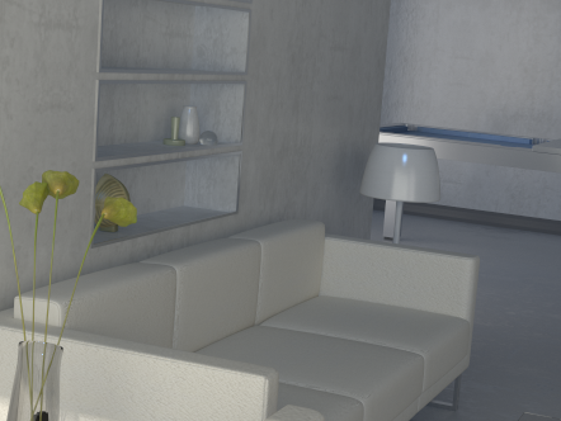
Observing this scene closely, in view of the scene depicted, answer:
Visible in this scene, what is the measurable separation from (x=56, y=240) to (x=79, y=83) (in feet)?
1.43

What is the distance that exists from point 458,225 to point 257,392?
652 cm

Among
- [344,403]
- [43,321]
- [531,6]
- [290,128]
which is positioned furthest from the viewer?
[531,6]

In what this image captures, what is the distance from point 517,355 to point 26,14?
9.74 ft

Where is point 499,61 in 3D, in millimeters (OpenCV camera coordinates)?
(1723, -1175, 8771)

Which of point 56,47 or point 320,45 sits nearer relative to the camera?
point 56,47

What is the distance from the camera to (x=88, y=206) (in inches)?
129

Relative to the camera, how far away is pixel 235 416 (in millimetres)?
2524

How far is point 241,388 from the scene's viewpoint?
2511 mm

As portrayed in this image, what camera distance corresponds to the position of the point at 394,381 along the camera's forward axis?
3321 millimetres

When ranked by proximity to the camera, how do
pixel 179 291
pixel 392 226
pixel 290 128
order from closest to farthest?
pixel 179 291
pixel 290 128
pixel 392 226

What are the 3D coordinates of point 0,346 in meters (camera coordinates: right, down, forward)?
(-0.67, 0.33, 2.77)

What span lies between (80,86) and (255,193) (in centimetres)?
123

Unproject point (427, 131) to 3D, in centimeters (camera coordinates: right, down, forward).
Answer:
(100, -54, 763)

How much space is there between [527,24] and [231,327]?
5.70 meters

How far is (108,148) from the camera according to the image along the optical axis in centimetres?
360

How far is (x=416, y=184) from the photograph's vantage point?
4617mm

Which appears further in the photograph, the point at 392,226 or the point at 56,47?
the point at 392,226

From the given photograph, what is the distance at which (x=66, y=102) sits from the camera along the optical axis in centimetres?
311

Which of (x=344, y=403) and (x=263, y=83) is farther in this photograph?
(x=263, y=83)

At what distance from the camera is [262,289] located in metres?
3.86

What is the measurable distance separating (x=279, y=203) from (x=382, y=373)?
1302mm

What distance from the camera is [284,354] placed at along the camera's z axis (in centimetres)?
344
